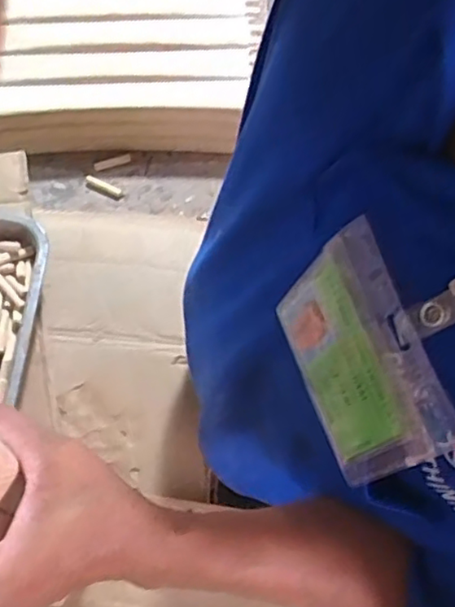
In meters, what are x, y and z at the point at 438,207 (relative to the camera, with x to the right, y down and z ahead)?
(0.072, -0.031, 0.240)

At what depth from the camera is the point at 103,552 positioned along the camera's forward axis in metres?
0.296

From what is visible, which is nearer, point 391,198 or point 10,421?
point 391,198

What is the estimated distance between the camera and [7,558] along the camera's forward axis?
257 millimetres

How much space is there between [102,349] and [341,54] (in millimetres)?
476

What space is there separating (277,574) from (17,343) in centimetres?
38.9

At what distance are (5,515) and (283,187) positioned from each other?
0.217m

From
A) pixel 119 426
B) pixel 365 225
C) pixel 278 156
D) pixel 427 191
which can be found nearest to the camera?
pixel 427 191

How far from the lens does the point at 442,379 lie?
0.817 feet

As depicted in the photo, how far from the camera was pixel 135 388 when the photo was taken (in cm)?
67.6

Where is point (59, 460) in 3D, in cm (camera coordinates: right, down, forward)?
(-8.5, 7.9, 29.7)

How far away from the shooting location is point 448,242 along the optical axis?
0.236 m

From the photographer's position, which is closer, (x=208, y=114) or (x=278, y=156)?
(x=278, y=156)

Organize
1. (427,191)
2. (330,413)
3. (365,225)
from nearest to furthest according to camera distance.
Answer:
(427,191), (365,225), (330,413)

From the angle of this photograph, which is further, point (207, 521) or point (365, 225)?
point (207, 521)

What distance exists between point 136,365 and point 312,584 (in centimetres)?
37.4

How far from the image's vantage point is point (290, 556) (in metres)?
0.358

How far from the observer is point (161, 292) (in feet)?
2.374

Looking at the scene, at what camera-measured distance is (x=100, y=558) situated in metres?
0.295

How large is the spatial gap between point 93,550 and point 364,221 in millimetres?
196

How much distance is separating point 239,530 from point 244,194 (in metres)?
0.204

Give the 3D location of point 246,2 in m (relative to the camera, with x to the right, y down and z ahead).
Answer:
(0.017, -0.405, 0.975)

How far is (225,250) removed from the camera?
44.7 cm
